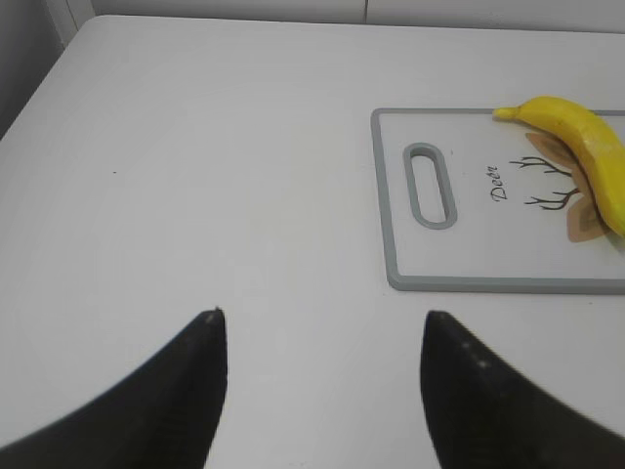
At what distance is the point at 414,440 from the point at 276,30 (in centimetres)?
53.8

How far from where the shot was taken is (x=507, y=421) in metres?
0.074

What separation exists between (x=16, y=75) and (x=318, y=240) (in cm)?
46.4

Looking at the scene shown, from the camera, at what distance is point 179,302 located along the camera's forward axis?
1.234 feet

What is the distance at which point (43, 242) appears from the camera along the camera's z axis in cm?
41.0

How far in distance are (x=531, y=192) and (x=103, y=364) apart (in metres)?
0.393

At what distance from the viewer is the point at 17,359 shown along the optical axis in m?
0.342

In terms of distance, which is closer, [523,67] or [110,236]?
[110,236]

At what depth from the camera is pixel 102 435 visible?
6.7 centimetres

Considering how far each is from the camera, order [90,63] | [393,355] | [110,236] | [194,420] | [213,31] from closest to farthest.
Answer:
[194,420]
[393,355]
[110,236]
[90,63]
[213,31]

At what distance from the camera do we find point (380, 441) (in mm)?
313

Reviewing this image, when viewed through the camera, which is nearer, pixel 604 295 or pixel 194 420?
pixel 194 420

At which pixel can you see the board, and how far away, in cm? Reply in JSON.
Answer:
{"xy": [400, 195], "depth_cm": 45.0}

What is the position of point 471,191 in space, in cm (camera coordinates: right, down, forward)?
(14.7, -2.7, 45.5)

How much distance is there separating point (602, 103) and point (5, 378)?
635 mm

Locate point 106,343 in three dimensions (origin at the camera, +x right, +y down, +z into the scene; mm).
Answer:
(-152, 89, 352)

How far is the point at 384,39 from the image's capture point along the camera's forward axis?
0.642 meters

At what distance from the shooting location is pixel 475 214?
0.437m
